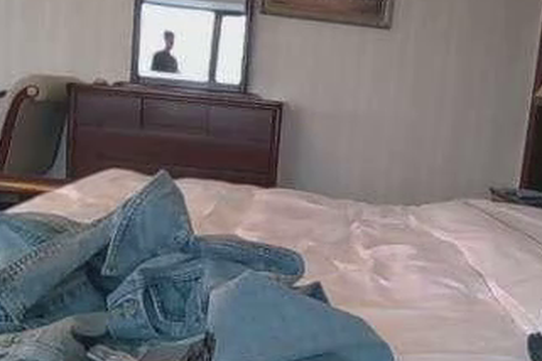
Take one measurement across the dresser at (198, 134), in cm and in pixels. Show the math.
True span ≈ 113.4 cm
Edges: (70, 130), (279, 137)
Span in pixels = √((279 - 70)² + (137 - 130)²) = 209 px
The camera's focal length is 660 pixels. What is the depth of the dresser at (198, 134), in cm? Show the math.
Distance = focal length · true span / span in pixels = 660 · 113.4 / 209 = 358.1 cm
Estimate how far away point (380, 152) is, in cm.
423.6
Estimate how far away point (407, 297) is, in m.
1.193
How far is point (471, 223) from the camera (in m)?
1.688
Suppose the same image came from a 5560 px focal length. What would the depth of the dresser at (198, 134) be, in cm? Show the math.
Distance = focal length · true span / span in pixels = 5560 · 113.4 / 209 = 3016.8 cm
